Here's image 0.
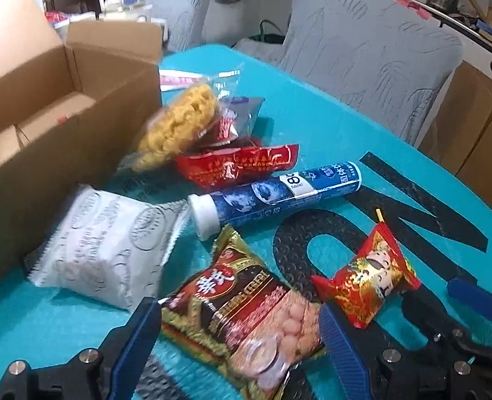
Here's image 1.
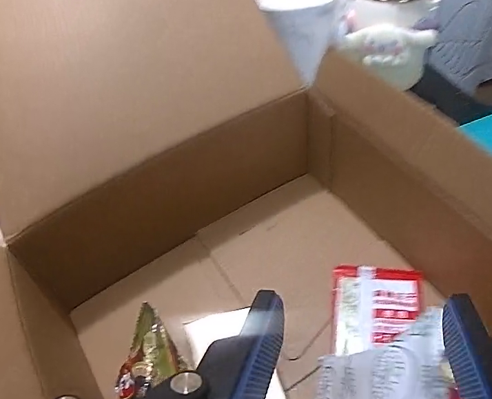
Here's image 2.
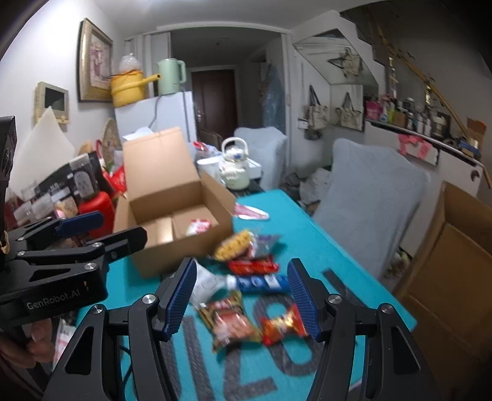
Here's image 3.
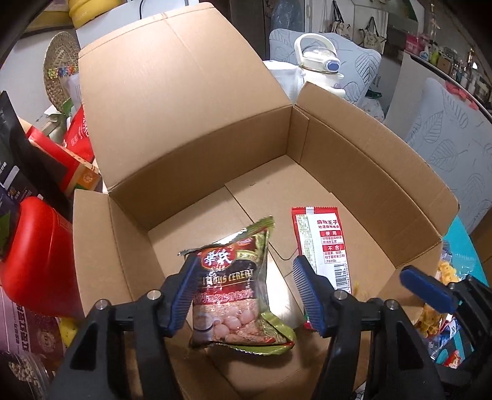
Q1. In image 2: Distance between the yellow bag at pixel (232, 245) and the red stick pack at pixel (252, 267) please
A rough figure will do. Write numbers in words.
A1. fifty-five millimetres

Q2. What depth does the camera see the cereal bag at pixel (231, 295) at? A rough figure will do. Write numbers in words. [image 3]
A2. one hundred eight millimetres

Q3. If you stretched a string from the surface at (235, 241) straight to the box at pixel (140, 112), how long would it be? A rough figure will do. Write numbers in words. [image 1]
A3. one hundred eighteen millimetres

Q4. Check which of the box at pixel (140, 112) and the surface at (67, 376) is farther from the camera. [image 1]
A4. the box at pixel (140, 112)

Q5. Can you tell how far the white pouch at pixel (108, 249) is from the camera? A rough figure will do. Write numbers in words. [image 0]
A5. one hundred thirty-four millimetres

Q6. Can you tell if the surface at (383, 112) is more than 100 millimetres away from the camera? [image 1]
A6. yes

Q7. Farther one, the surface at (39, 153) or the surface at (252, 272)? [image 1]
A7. the surface at (252, 272)

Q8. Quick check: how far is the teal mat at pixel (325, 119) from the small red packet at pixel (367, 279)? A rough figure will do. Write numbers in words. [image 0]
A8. two hundred twenty-five millimetres

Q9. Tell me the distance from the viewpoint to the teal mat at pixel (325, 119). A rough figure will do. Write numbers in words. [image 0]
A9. three hundred twelve millimetres

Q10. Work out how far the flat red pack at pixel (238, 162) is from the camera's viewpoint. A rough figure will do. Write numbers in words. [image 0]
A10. one hundred ninety-four millimetres

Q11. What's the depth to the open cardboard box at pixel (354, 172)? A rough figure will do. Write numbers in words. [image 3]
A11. one hundred eighty-two millimetres

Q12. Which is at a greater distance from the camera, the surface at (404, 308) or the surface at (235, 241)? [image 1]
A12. the surface at (235, 241)

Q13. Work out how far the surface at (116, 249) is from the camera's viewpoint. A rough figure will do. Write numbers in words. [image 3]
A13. one hundred sixteen millimetres

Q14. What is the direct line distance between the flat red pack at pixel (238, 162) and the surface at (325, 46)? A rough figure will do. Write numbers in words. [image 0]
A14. five hundred forty-three millimetres

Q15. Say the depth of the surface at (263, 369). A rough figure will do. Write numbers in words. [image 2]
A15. two hundred millimetres

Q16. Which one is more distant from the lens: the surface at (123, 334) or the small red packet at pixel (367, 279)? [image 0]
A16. the small red packet at pixel (367, 279)

